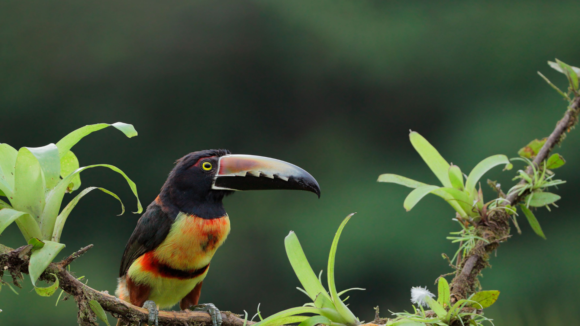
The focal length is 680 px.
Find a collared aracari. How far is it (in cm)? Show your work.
Position in the image: (194, 224)
Edge pixels: (119, 324), (260, 156)
Size in the image = sqrt((260 - 119)**2 + (324 - 156)**2) = 219 px
Physical size ~ 21.2 cm
Distance from the camera = focal length * physical size / size in the image = 680 * 21.2 / 219 = 65.8 cm
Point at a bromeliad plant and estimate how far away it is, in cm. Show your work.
Position in the image: (450, 182)
Edge pixels: (380, 175), (511, 209)
Size in the image = sqrt((511 - 380)**2 + (209 - 175)**2) = 135 px
Physical size ~ 12.8 cm
Distance from the camera = focal length * physical size / size in the image = 680 * 12.8 / 135 = 64.5 cm
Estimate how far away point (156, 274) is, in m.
0.641
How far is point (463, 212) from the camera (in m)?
0.639
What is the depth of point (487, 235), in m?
0.615
